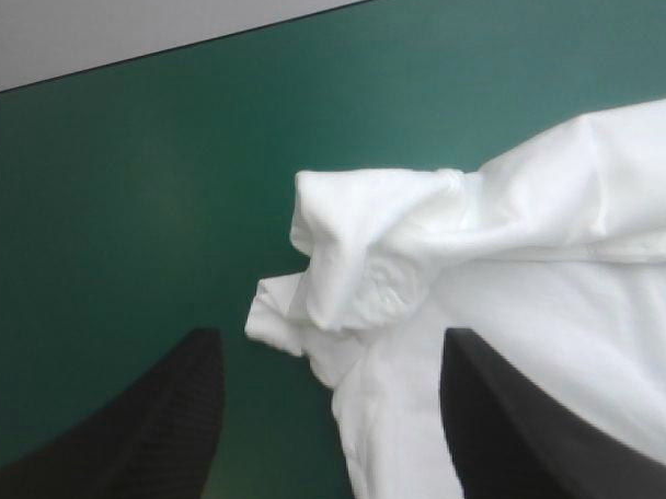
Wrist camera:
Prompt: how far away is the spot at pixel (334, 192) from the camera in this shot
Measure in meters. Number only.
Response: 0.241

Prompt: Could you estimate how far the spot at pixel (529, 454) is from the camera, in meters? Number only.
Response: 0.074

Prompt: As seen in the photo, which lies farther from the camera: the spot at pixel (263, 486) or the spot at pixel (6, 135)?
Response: spot at pixel (6, 135)

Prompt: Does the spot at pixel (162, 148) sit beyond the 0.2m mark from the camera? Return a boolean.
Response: True

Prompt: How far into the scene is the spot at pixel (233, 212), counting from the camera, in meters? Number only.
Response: 0.318

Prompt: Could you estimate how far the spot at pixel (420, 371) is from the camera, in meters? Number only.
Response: 0.281

